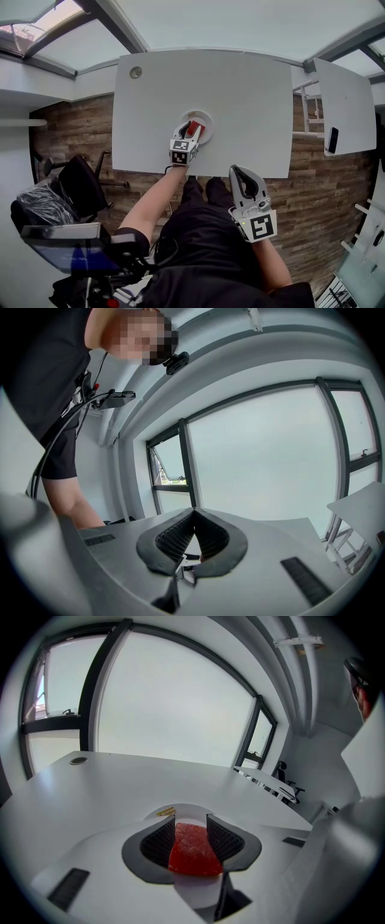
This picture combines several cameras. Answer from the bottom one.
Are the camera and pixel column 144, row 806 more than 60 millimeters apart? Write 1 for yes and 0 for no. 1
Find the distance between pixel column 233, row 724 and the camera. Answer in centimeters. Maybe 96.8 centimeters.
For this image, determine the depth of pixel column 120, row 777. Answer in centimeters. Around 20.0 centimeters.
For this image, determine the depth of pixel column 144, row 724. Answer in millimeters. Roughly 589 millimeters.
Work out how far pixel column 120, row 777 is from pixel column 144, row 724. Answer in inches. It's about 22.2 inches.
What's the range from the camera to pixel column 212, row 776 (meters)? 0.380 meters, roughly.
